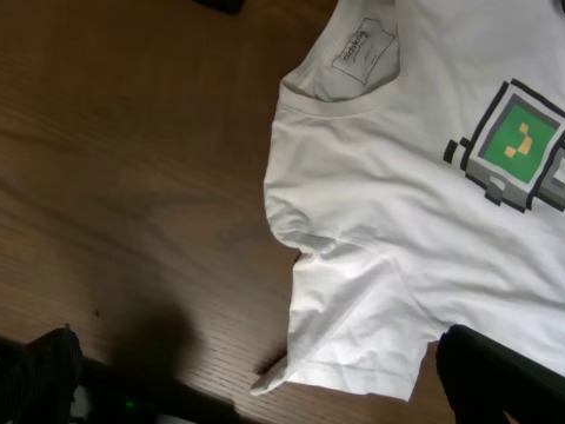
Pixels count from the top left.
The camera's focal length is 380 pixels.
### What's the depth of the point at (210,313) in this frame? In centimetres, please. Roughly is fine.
37 centimetres.

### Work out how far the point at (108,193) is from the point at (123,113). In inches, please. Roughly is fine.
3 inches.

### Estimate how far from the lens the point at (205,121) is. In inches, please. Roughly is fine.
14 inches.

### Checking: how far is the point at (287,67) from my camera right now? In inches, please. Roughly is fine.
14 inches.

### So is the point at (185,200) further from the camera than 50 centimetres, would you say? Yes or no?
No.

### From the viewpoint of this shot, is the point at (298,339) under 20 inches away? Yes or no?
Yes.

